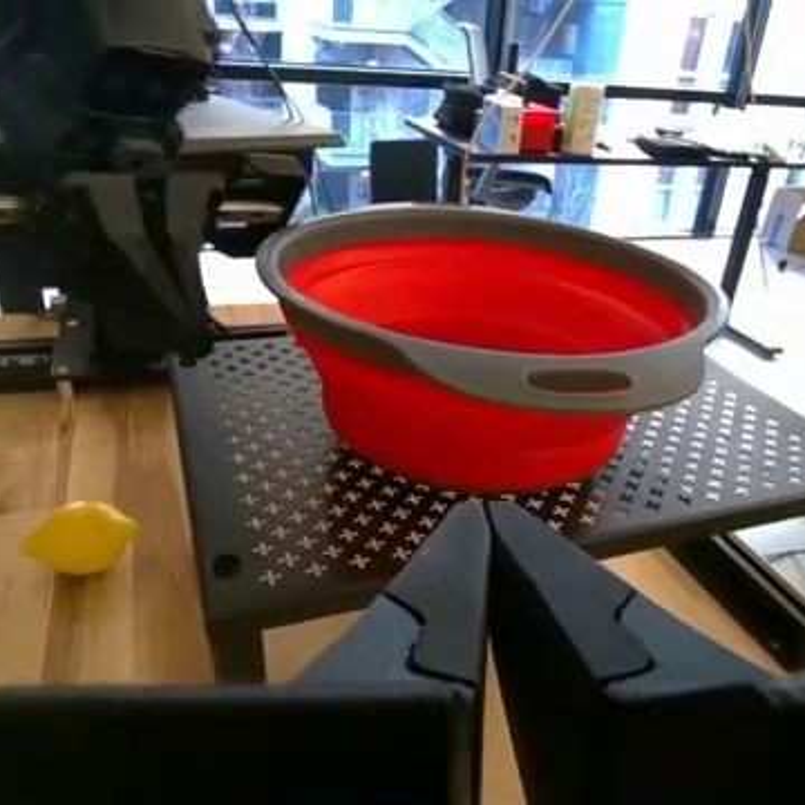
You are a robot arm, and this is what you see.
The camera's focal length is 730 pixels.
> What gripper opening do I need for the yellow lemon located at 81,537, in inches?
approx. 2 in
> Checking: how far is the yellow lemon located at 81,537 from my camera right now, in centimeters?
approx. 42 cm
